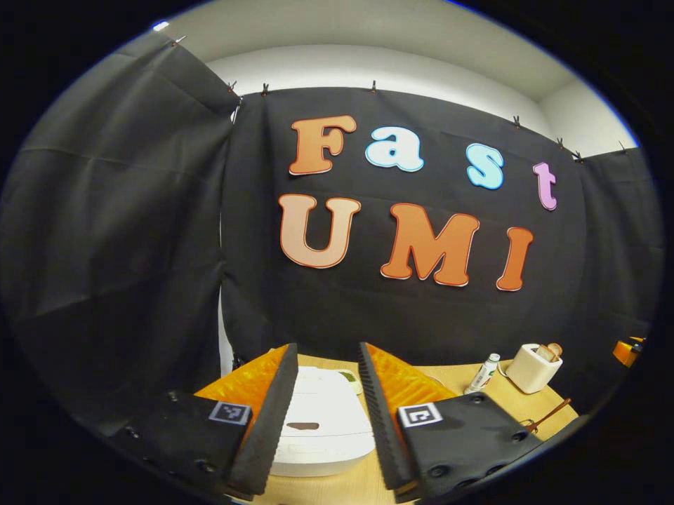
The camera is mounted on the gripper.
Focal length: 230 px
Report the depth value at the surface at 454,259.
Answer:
74.0 cm.
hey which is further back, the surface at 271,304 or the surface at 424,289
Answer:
The surface at 271,304.
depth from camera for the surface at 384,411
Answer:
6.0 cm.
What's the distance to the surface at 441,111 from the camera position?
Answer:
68.6 cm.
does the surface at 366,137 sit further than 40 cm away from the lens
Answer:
Yes.
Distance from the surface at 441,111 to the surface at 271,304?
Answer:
118.9 cm.
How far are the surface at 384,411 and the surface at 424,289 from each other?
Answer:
77.6 cm.
